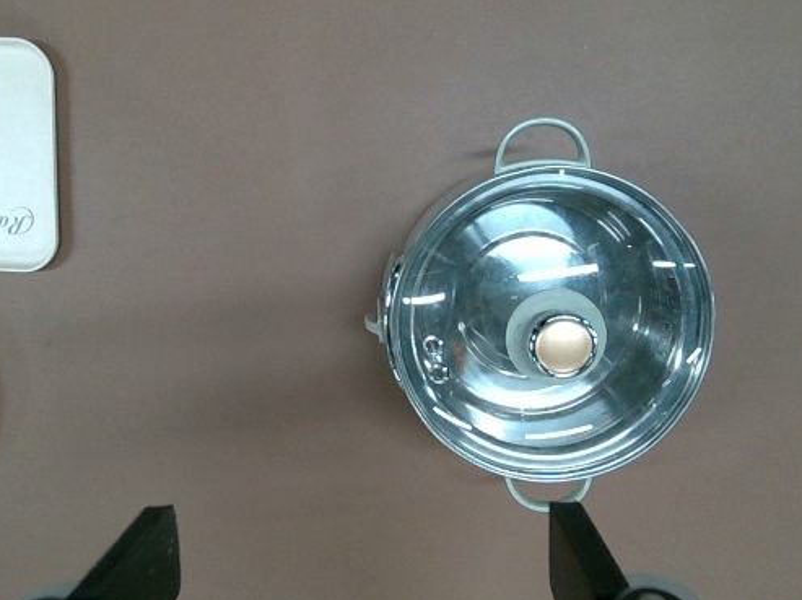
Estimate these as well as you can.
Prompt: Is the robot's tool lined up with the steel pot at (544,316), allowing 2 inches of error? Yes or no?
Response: No.

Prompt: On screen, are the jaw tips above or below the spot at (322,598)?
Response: Above.

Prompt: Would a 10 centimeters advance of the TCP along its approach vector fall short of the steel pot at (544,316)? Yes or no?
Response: Yes.

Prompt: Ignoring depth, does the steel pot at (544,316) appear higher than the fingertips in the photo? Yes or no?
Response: Yes.

